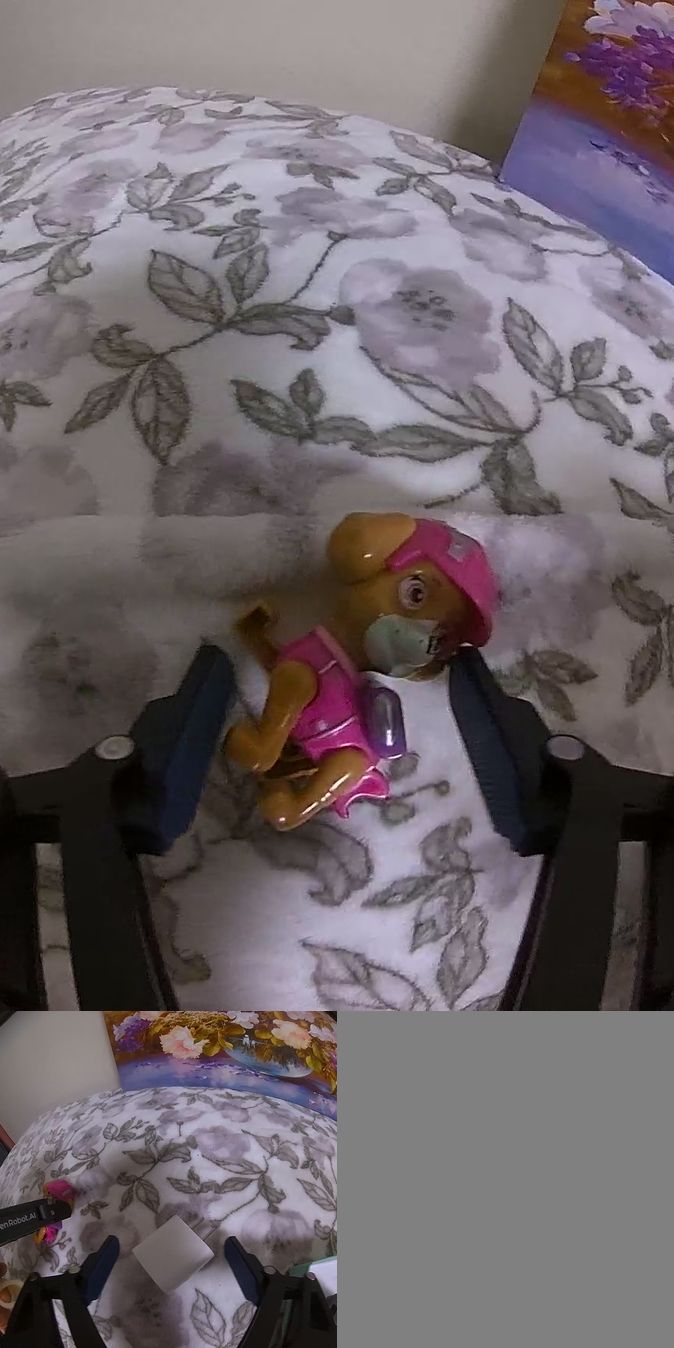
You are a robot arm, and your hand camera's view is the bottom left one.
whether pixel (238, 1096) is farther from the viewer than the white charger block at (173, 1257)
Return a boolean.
True

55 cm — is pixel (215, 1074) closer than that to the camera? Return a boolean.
True

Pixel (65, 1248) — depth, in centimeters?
13.5 cm from the camera.

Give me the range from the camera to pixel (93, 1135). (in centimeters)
23.6 cm, roughly.

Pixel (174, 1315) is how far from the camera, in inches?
Its depth is about 3.4 in.

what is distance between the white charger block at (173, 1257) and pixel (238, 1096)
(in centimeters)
Roughly 26.1 cm.

